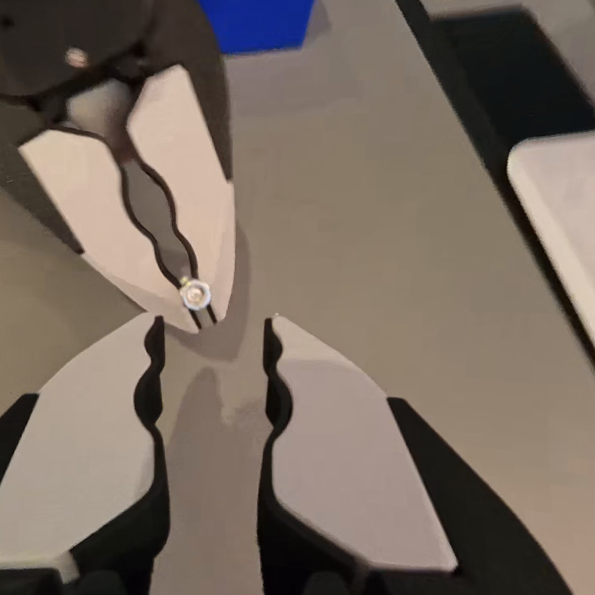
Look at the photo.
Q1. The spot at column 132, row 344 and the plain grey table at pixel column 396, row 229: which of them is farther from the lens?
A1. The plain grey table at pixel column 396, row 229.

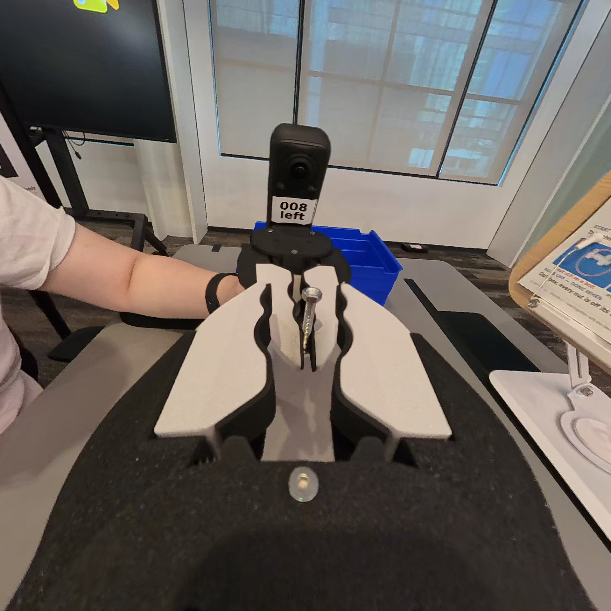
Q2. The instruction board at pixel column 562, row 264 and the spot at column 485, row 283: which of them is farther from the lens?
A2. The spot at column 485, row 283.

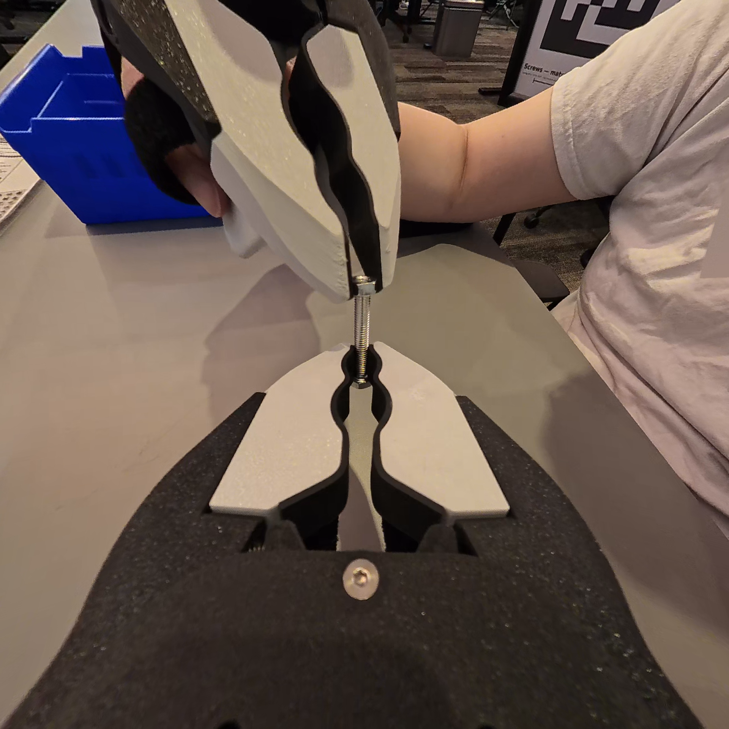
Q3. The blue bin at pixel column 79, row 158 and the silver bolt at pixel column 362, row 323: which of them is farther from the lens?
A3. The blue bin.

